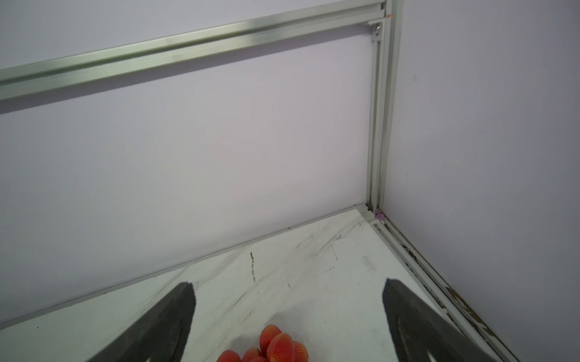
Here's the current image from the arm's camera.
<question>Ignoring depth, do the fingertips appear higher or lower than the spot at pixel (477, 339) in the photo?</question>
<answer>higher</answer>
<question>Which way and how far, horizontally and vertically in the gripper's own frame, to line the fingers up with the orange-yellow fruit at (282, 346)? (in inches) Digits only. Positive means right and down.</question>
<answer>[-0.1, 8.2]</answer>
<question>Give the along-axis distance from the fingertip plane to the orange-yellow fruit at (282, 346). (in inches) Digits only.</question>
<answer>3.0</answer>
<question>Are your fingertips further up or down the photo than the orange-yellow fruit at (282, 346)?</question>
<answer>up</answer>
